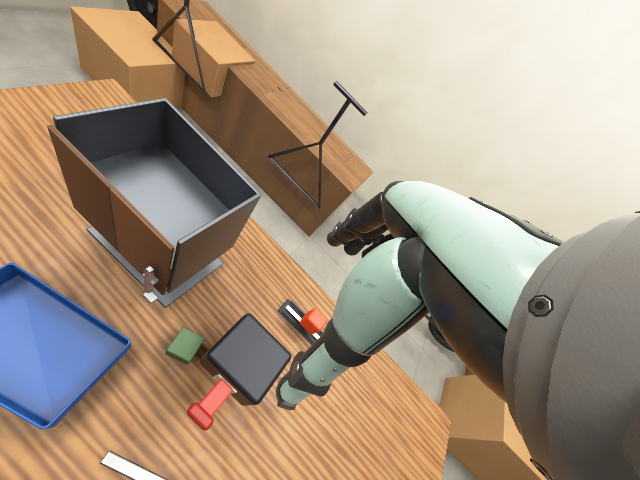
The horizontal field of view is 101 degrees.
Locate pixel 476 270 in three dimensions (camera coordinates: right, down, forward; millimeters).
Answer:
(37, 7, 62)

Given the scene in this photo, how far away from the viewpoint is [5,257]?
526 mm

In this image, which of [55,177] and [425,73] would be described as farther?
[425,73]

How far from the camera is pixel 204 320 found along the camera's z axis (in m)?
0.652

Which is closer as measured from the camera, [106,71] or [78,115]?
[78,115]

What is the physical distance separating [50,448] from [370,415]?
68.6 centimetres

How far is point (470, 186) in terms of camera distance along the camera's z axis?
1964 mm

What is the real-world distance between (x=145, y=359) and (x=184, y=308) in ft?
0.415

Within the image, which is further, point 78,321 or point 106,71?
point 106,71

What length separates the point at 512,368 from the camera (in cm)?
5.0

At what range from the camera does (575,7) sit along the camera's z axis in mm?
1297

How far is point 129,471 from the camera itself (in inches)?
18.42

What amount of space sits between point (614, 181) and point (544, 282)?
7.511 feet

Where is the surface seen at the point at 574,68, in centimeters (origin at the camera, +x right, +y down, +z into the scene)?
(135.2, -91.1, 140.1)

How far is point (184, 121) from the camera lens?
1.633 ft

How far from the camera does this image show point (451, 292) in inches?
2.60

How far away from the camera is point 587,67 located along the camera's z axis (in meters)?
1.377

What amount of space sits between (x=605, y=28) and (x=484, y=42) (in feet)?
1.683

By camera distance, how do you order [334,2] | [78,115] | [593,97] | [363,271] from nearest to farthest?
[363,271]
[78,115]
[593,97]
[334,2]

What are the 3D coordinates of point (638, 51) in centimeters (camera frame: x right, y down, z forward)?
(153.3, -90.7, 127.0)

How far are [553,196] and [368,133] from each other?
1347 millimetres

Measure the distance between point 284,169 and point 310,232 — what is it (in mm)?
475

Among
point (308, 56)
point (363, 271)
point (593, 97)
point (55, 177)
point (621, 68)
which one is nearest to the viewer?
point (363, 271)
